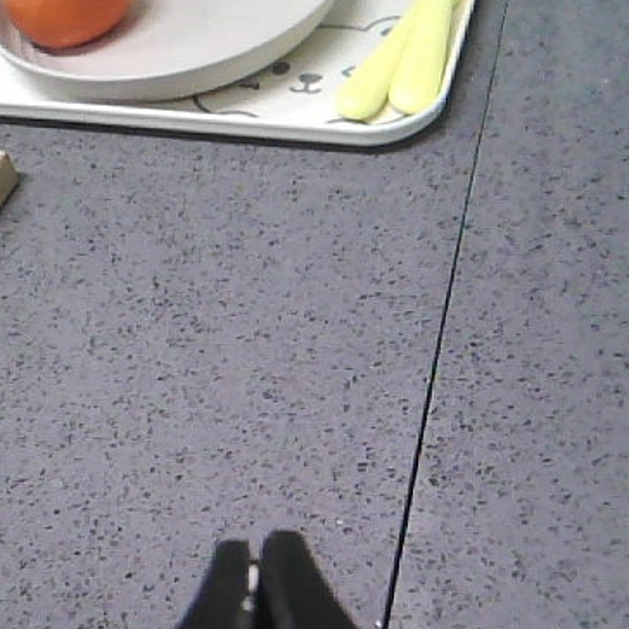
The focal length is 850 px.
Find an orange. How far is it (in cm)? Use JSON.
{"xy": [61, 9], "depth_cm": 44.0}
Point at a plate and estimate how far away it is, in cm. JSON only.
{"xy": [196, 33], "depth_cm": 47.0}
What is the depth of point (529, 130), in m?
0.386
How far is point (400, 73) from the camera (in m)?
0.405
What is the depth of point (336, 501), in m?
0.281
